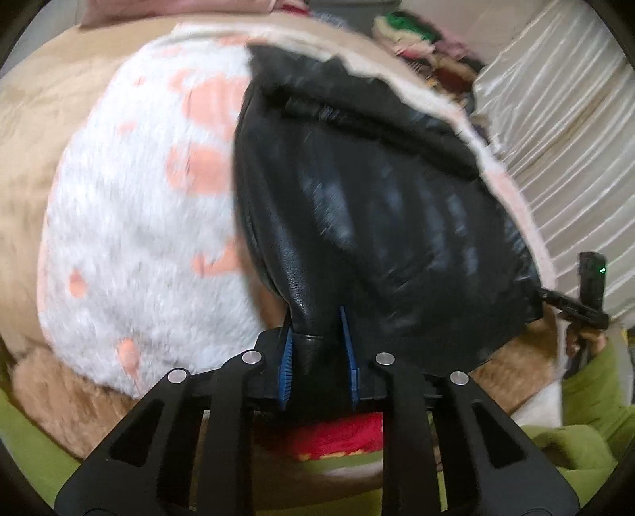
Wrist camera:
Which sits in front relative to the camera, the spot at column 275, row 108 or the spot at column 315, row 203? Return JSON.
Answer:
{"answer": "spot at column 315, row 203"}
please estimate depth for the black leather garment @ column 377, row 206
(Unit: centimeters) No need to be exact. Return JSON.
Answer:
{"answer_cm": 20}
Compare the spot at column 129, row 124 with the spot at column 446, row 254: which one is closer to the camera? Return JSON.
Answer:
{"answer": "spot at column 129, row 124"}
How far does the camera sit from the spot at column 240, row 280 in centimeters? No need to be exact. Return JSON.
Answer:
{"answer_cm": 13}
In three-dimensional space, how far apart are the spot at column 446, row 254 and the black leather garment @ column 377, row 206 in centimeters? No need to be exact. Return JSON.
Answer:
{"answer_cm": 9}
